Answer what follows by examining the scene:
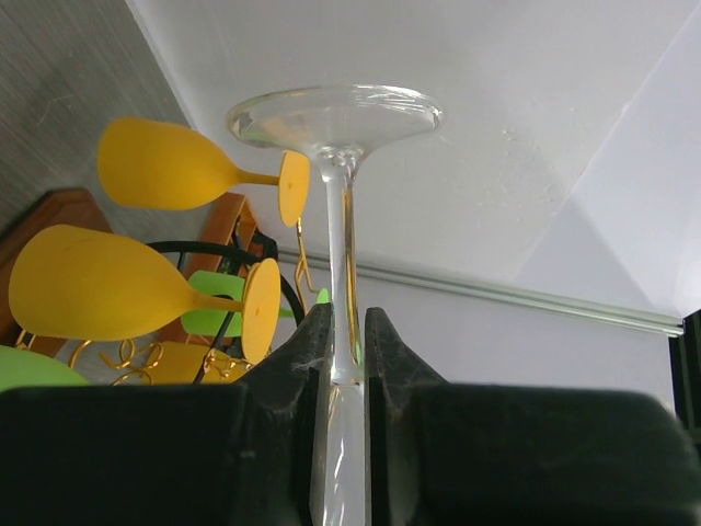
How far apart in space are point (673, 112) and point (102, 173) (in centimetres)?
60.4

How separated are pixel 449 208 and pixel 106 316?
57.1cm

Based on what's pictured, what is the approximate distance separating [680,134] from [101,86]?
67.1cm

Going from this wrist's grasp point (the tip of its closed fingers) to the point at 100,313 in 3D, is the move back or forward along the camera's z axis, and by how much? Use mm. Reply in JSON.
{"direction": "forward", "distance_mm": 136}

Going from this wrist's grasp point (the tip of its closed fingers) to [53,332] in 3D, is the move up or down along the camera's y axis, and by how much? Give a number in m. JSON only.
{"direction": "down", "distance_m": 0.030}

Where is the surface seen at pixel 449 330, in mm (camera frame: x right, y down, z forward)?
(214, 142, 932)

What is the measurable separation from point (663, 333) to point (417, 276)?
0.535 meters

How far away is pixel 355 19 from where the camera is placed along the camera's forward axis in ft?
1.542

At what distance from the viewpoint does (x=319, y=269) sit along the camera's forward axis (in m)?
1.001

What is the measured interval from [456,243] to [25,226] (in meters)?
0.662

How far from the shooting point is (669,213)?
62.8 cm

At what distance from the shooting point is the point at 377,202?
0.762 m

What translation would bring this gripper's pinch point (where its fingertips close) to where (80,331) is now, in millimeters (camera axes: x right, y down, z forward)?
(-183, 29, 143)

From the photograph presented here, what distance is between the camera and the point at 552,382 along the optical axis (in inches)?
34.91

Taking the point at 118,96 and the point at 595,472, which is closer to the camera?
the point at 595,472

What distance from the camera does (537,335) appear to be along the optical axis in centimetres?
92.1

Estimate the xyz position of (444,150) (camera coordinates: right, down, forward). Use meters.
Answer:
(0.134, -0.164, 0.616)

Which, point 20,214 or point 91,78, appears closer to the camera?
point 20,214

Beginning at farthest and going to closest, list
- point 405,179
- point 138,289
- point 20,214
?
point 405,179 > point 20,214 > point 138,289

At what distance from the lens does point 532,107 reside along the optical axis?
0.522 meters

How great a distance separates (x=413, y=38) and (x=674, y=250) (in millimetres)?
564

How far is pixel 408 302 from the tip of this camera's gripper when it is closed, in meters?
0.822

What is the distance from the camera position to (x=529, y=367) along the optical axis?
35.39 inches

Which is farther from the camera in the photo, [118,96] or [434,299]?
[434,299]

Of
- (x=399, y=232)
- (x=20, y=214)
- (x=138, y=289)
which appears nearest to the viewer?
(x=138, y=289)

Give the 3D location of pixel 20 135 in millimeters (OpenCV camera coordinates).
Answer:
(-298, -117, 383)

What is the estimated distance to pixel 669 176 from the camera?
22.40 inches
